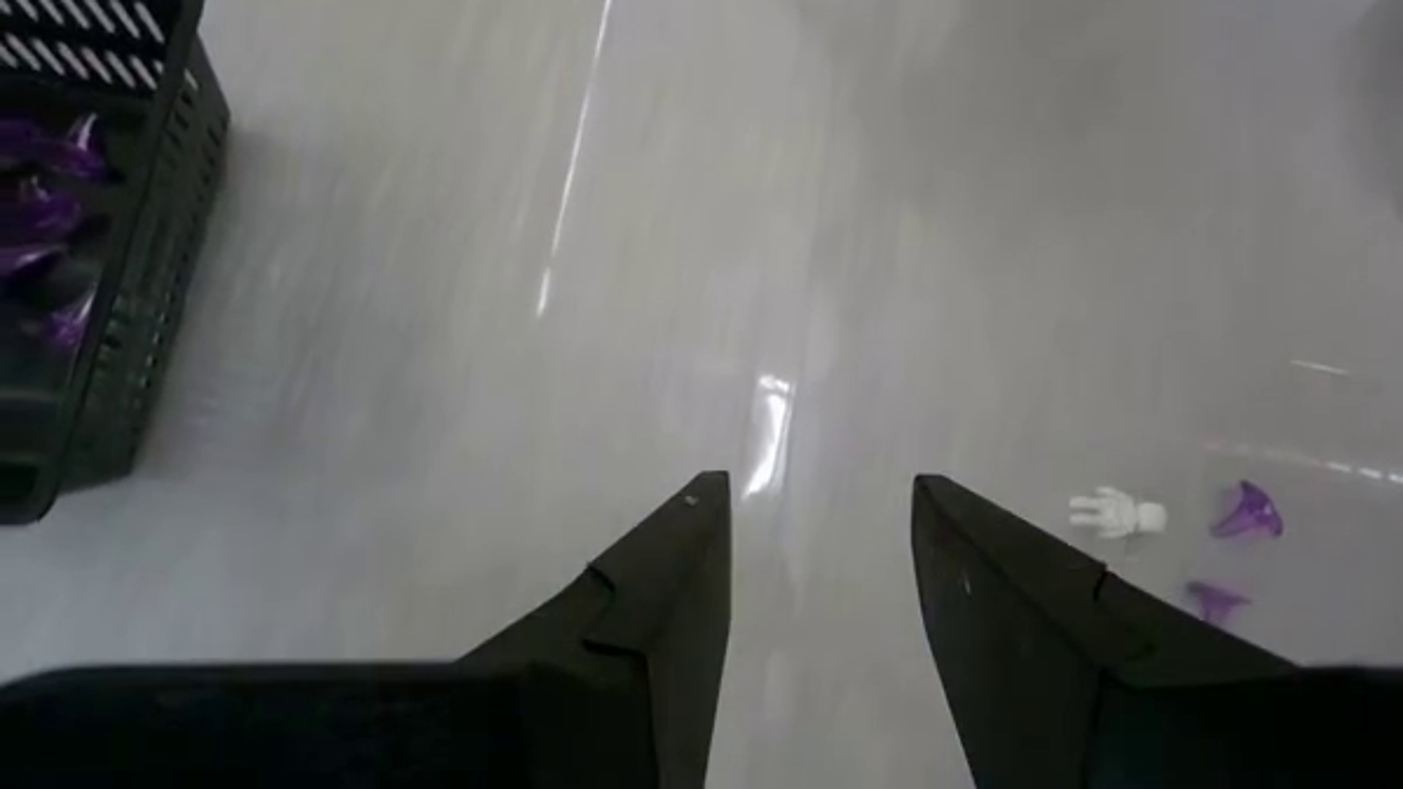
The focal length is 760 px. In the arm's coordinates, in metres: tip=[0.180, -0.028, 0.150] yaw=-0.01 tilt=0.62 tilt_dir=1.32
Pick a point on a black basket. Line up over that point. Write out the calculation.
Black basket: at (101, 50)
Going straight down, the gripper lands at: (709, 541)
Gap right in the picture ≈ -0.199 m
Gap up in the picture ≈ 0.149 m
Picture right, in the arm's axes = (cos(yaw), sin(yaw)) = (cos(-0.01), sin(-0.01)) = (1.000, -0.010)
Picture up, in the arm's axes = (-sin(yaw), cos(yaw)) = (0.010, 1.000)
Move = gap right × picture right + gap up × picture up = -0.199 × (1.000, -0.010) + 0.149 × (0.010, 1.000) = (-0.198, 0.151) m
New position = tip + move = (0.180, -0.028) + (-0.198, 0.151) = (-0.018, 0.123) m
Distance to move = √((-0.198)² + 0.151²) = 0.249 m
Lined up before moving (within 0.02 m)? 0.249 ≥ 0.02, so no
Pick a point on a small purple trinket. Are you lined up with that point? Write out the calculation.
Small purple trinket: at (1251, 516)
Going straight down, the gripper lands at: (709, 541)
Gap right in the picture ≈ 0.213 m
Gap up in the picture ≈ 0.010 m
Picture right, in the arm's axes = (cos(yaw), sin(yaw)) = (cos(-0.01), sin(-0.01)) = (1.000, -0.010)
Picture up, in the arm's axes = (-sin(yaw), cos(yaw)) = (0.010, 1.000)
Move = gap right × picture right + gap up × picture up = 0.213 × (1.000, -0.010) + 0.010 × (0.010, 1.000) = (0.213, 0.008) m
New position = tip + move = (0.180, -0.028) + (0.213, 0.008) = (0.393, -0.020) m
Distance to move = √(0.213² + 0.008²) = 0.213 m
Lined up (within 0.02 m)? 0.213 ≥ 0.02, so no
